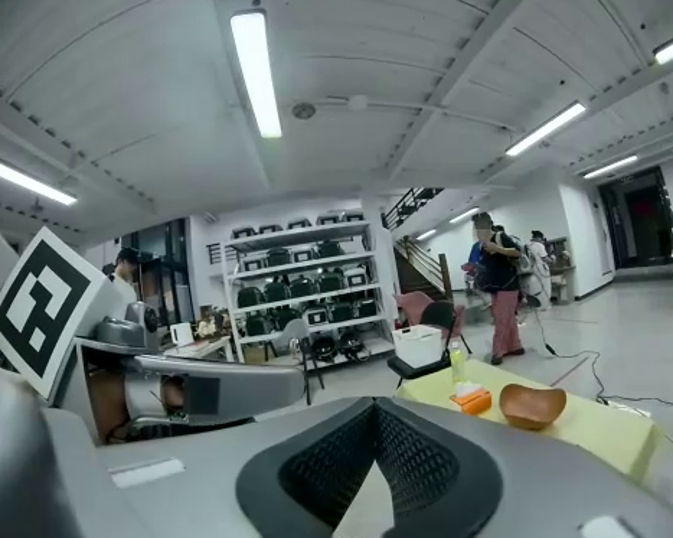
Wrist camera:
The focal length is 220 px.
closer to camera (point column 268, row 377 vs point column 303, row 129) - Point column 268, row 377
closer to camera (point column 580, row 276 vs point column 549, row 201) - Point column 580, row 276
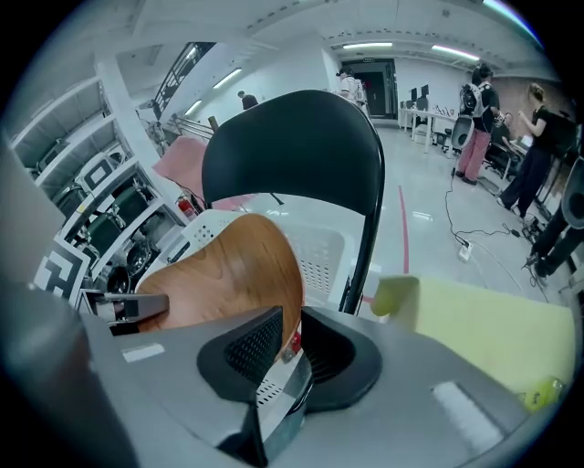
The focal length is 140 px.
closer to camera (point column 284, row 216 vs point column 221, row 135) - Point column 221, row 135
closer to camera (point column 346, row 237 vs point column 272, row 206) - Point column 346, row 237
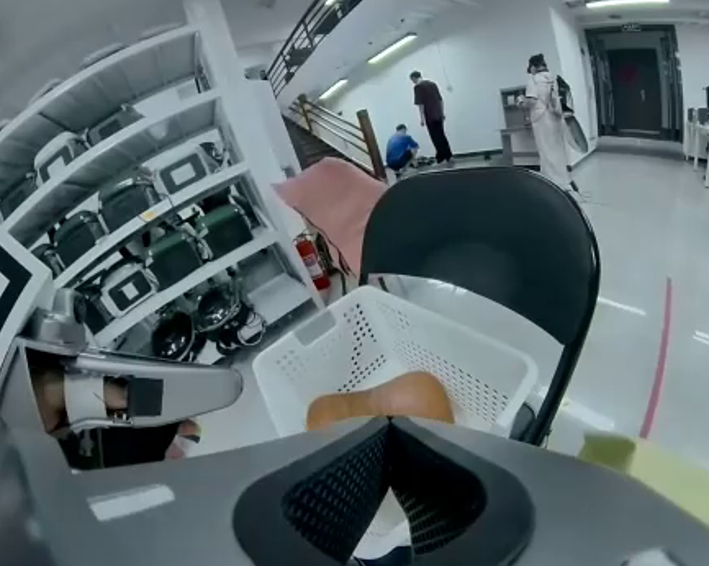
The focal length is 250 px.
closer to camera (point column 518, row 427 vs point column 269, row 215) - Point column 518, row 427
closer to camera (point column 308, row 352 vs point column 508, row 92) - Point column 308, row 352
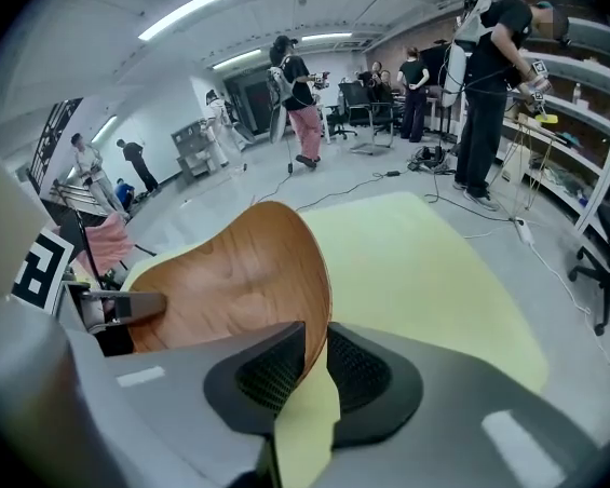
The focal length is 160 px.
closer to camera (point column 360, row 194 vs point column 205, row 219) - Point column 360, row 194
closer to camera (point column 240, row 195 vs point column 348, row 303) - Point column 348, row 303
